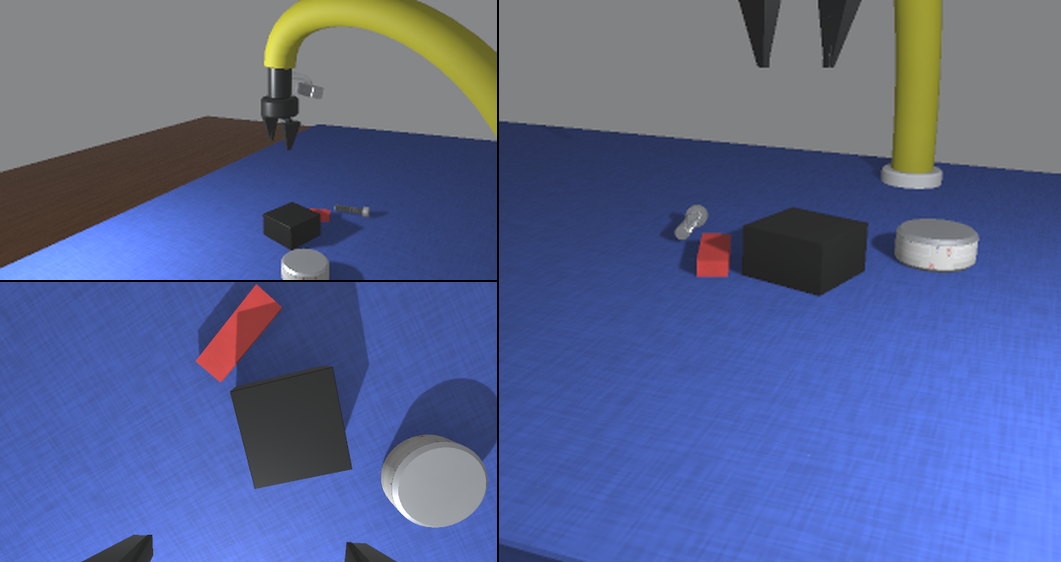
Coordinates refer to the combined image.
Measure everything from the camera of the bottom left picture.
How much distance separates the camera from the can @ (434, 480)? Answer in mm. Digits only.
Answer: 269
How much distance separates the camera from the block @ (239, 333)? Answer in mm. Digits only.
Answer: 271
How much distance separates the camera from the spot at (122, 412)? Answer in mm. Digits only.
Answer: 310
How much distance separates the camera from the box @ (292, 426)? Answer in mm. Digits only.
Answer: 250
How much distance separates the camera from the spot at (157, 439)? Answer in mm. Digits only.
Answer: 314
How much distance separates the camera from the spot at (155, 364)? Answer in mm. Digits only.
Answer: 297
